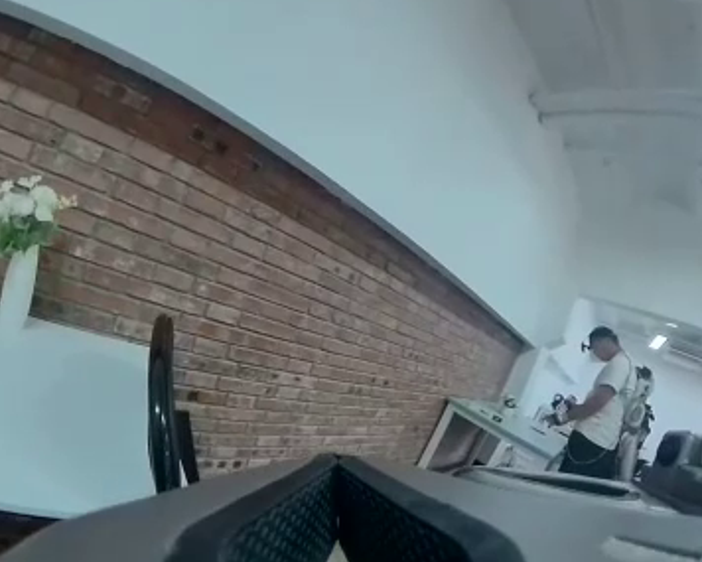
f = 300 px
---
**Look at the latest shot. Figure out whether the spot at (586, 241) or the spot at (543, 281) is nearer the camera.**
The spot at (543, 281) is closer to the camera.

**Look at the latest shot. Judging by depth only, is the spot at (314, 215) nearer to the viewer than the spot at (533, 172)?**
Yes.

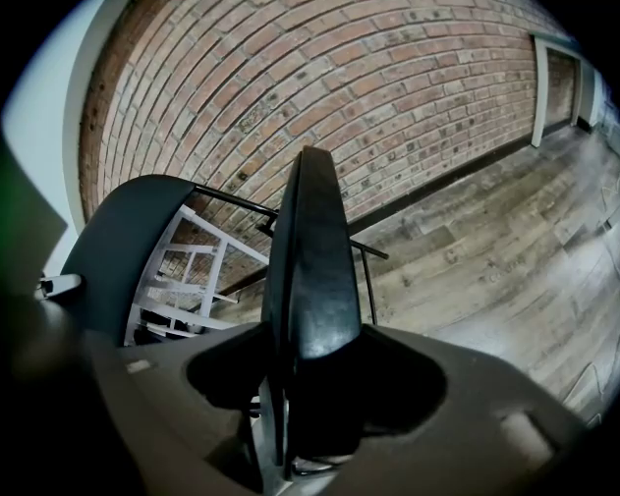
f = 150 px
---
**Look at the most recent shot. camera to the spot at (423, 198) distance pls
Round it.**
2 ft from the camera.

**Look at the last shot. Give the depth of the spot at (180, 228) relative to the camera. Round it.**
About 2 ft from the camera.

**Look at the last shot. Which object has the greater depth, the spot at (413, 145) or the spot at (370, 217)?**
Farther: the spot at (370, 217)

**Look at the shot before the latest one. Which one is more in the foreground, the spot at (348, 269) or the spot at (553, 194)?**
That would be the spot at (348, 269).

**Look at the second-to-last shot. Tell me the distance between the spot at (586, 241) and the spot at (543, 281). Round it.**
Somewhere around 4 ft.

